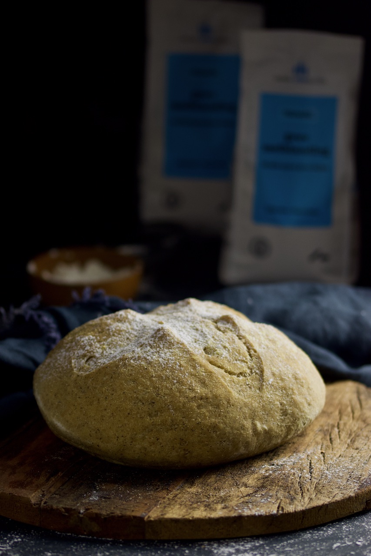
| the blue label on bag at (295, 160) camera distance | 89.7 centimetres |
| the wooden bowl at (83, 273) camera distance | 88.0 centimetres |
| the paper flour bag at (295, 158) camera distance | 89.7 centimetres |
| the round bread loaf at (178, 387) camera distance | 60.3 centimetres |
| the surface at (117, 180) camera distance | 100.0 centimetres |
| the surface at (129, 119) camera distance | 98.0 centimetres |
